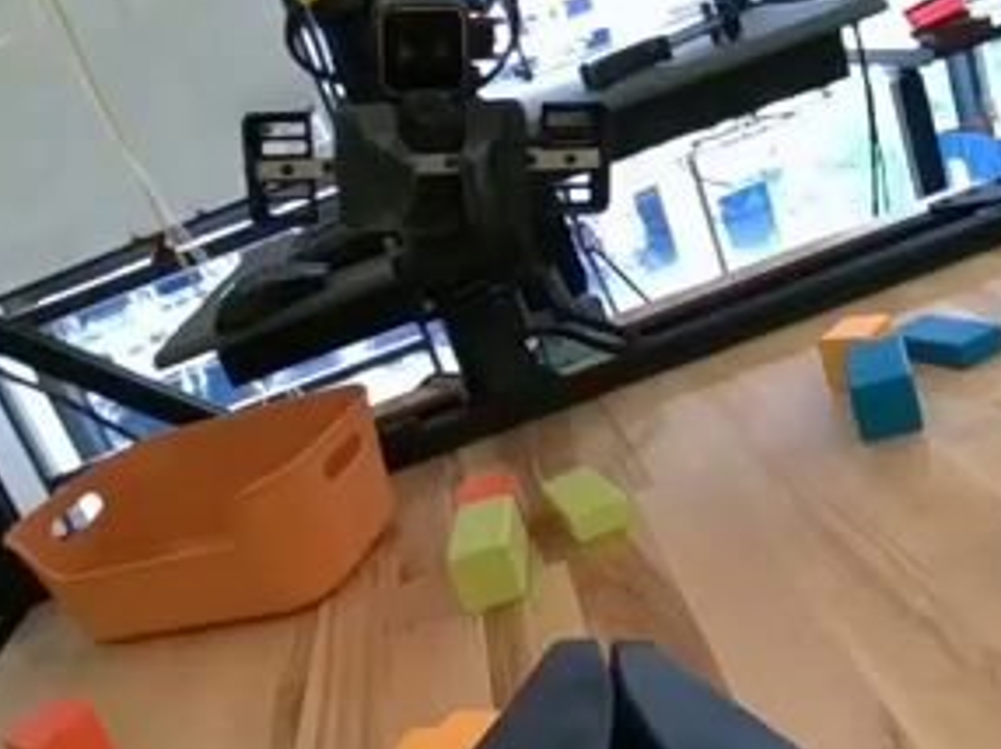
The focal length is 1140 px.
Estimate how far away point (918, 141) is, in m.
2.699
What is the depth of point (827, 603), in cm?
44.3
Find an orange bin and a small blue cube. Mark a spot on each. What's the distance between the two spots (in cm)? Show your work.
Orange bin: at (243, 519), depth ≈ 58.2 cm
Small blue cube: at (950, 337), depth ≈ 59.9 cm
Difference across the image ≈ 38.0 cm
Depth difference = 59.9 - 58.2 = 1.7 cm
Total distance = √(difference across the image² + depth difference²) = √(38.0² + 1.7²) = 38.0 cm
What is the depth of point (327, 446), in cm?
62.0
